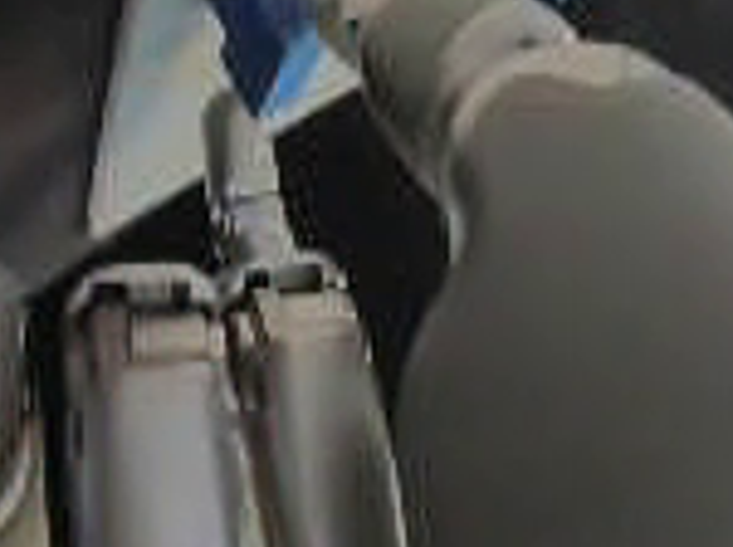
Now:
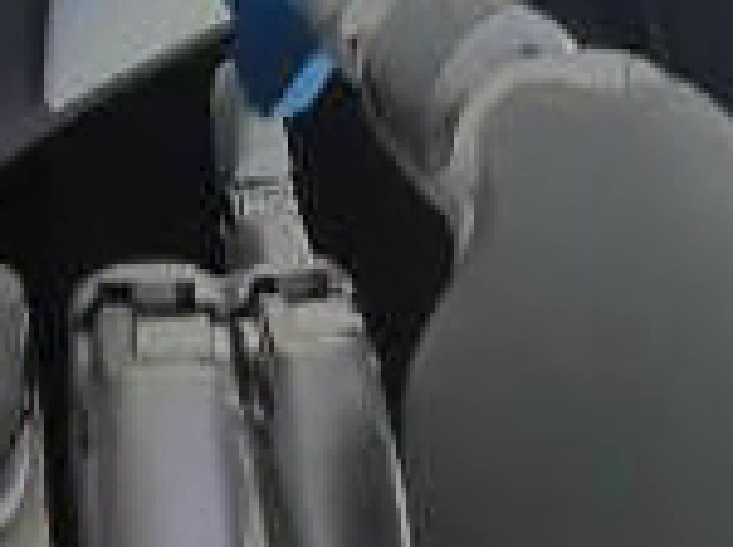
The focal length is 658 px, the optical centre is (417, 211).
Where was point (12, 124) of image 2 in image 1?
[61, 241]
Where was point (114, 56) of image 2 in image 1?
[162, 176]
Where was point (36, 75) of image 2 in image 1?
[87, 197]
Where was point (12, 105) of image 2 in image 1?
[63, 224]
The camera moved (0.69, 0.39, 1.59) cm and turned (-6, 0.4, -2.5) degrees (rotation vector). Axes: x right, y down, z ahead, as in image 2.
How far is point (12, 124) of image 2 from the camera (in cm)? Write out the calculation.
In image 1: (61, 241)
Lens distortion: too large to triangulate
Estimated depth ≈ 17.7 cm
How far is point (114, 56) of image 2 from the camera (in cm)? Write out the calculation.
In image 1: (162, 176)
Lens distortion: too large to triangulate
Estimated depth ≈ 18.0 cm
